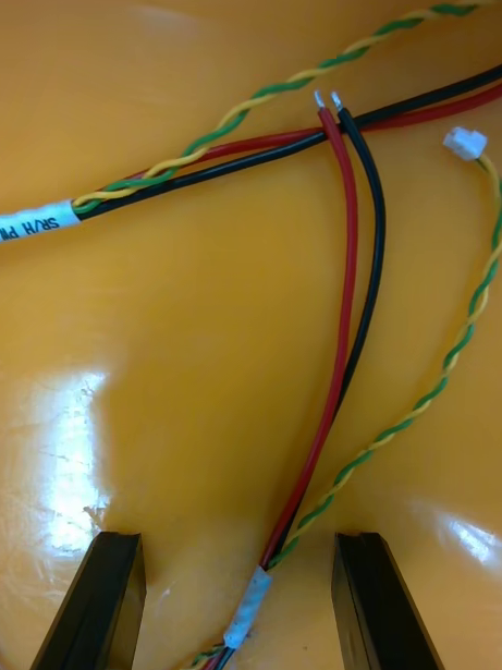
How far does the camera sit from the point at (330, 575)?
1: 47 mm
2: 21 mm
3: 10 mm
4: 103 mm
4
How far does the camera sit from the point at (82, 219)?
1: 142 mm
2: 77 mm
2
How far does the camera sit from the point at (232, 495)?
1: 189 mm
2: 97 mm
2
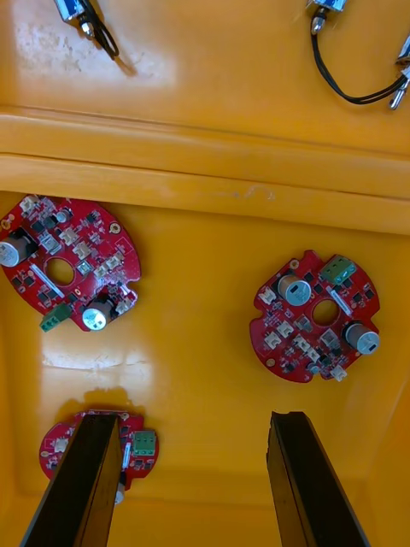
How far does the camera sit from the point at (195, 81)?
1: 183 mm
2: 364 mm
1
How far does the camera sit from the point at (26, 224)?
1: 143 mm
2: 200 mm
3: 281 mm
2
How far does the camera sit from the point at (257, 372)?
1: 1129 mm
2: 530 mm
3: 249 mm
3
